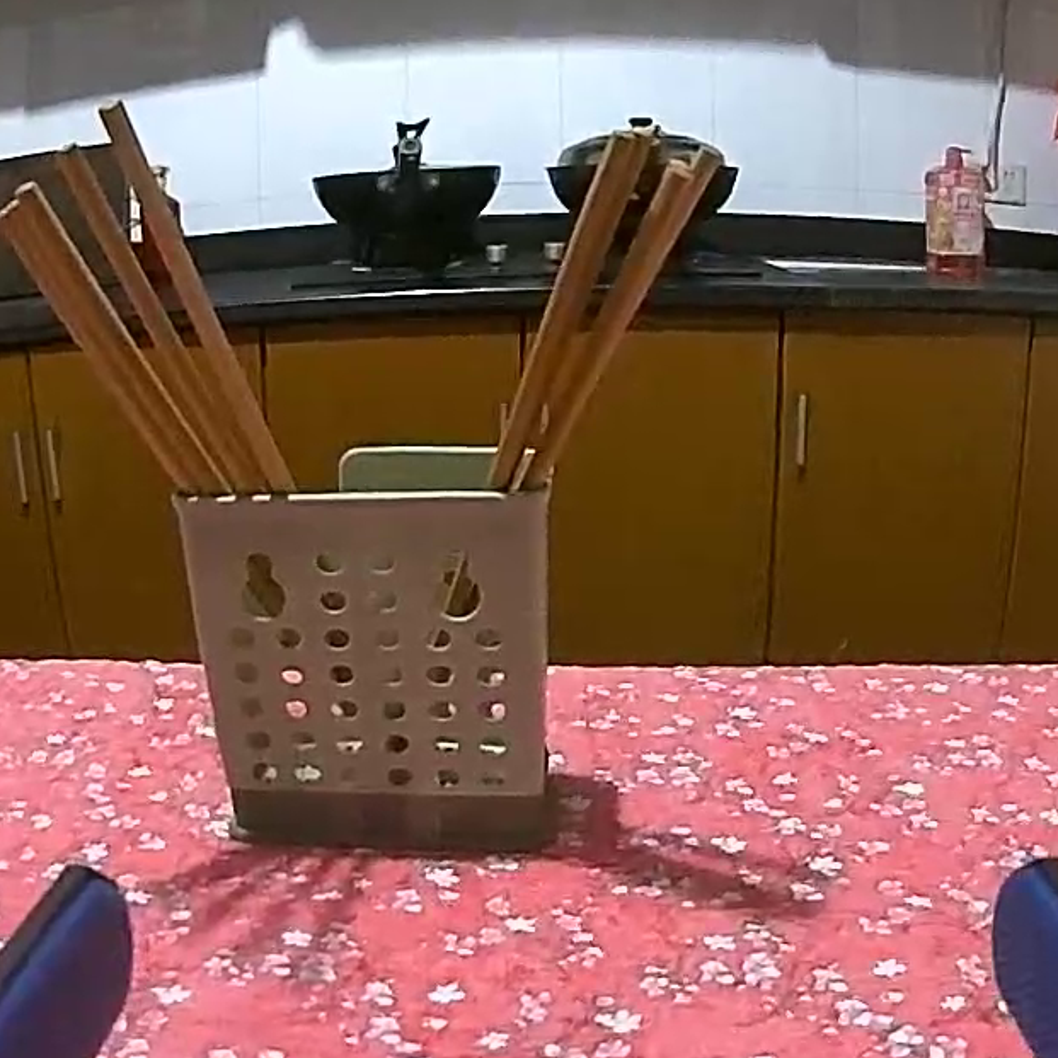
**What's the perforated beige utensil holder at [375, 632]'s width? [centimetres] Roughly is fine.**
13 centimetres wide.

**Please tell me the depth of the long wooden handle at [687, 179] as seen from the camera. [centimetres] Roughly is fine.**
Roughly 29 centimetres.

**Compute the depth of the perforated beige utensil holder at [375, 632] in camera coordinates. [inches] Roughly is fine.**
Estimated at 15 inches.

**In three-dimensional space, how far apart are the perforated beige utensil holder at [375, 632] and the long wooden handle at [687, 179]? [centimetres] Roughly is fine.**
I'd say 19 centimetres.

